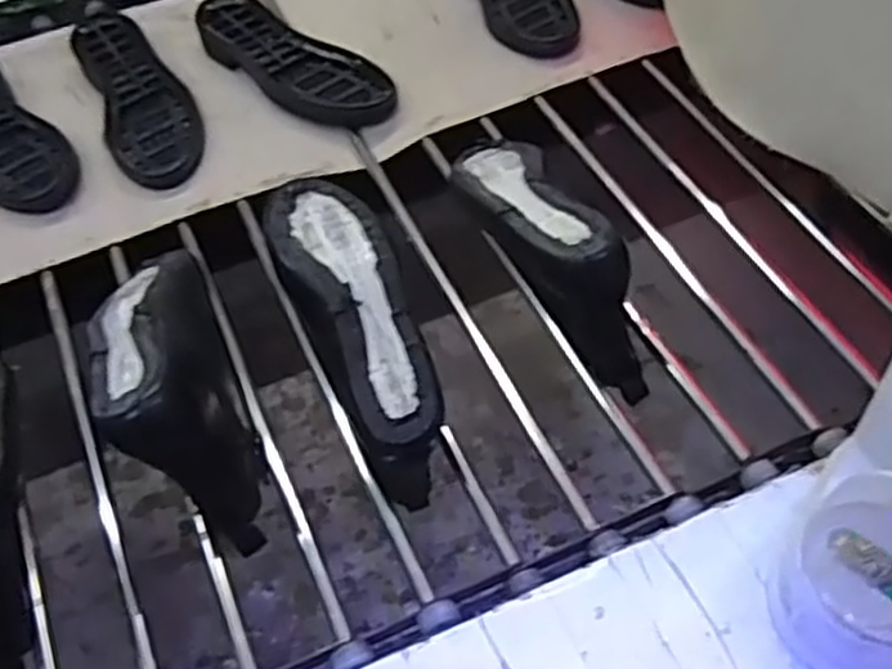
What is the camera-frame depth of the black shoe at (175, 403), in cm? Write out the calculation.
Opposite edges: (159, 255), (249, 555)
Real size across the line of sight ~ 22.1 cm
Apparent size = sqrt((249 - 159)**2 + (555 - 255)**2) = 313 px
Focal length ~ 900 px
Depth = focal length * real size / apparent size = 900 * 22.1 / 313 = 63.5 cm
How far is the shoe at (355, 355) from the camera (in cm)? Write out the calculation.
Opposite edges: (278, 188), (428, 501)
Real size across the line of sight ~ 26.0 cm
Apparent size = sqrt((428 - 278)**2 + (501 - 188)**2) = 347 px
Depth = focal length * real size / apparent size = 900 * 26.0 / 347 = 67.4 cm
